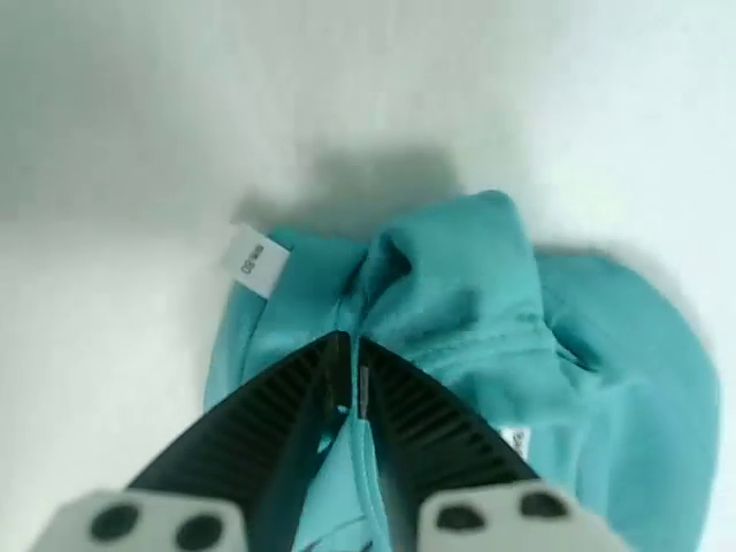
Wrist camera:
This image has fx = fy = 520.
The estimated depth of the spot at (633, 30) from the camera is 13 centimetres.
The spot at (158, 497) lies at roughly 7 centimetres from the camera.
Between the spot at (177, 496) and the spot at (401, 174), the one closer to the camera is the spot at (177, 496).
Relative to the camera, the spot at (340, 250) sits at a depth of 14 centimetres.
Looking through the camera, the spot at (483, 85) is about 13 centimetres away.
